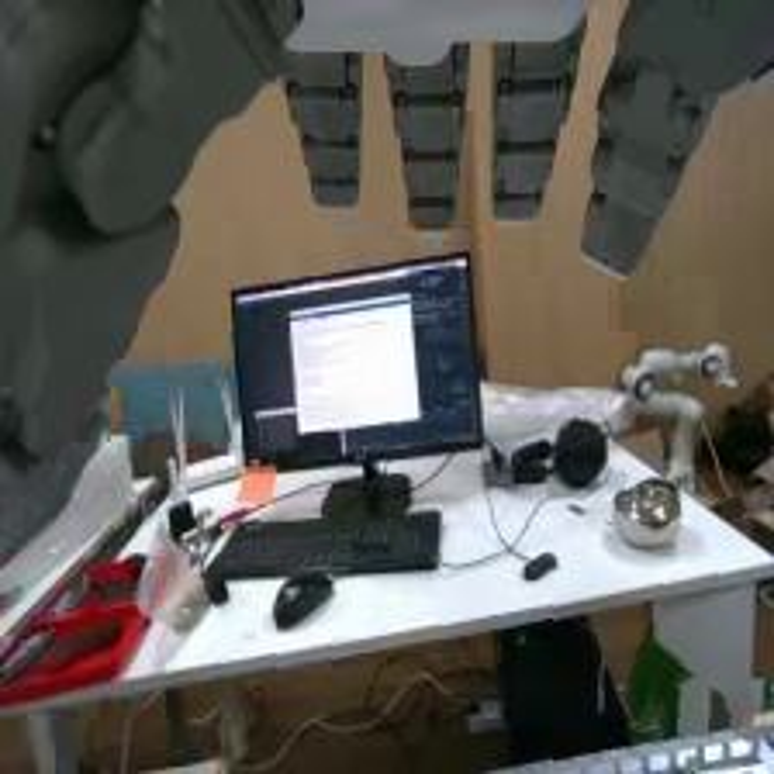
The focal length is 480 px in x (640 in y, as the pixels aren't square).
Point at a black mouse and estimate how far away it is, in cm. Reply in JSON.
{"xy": [302, 599], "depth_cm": 77.3}
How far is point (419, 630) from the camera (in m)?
0.71
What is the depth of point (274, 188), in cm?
265.1
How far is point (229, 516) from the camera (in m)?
1.12
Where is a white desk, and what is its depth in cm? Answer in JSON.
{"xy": [464, 606], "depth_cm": 74.2}
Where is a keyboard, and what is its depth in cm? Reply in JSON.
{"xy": [329, 544], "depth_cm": 92.7}
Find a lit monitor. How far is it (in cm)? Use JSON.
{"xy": [361, 364], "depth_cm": 106.1}
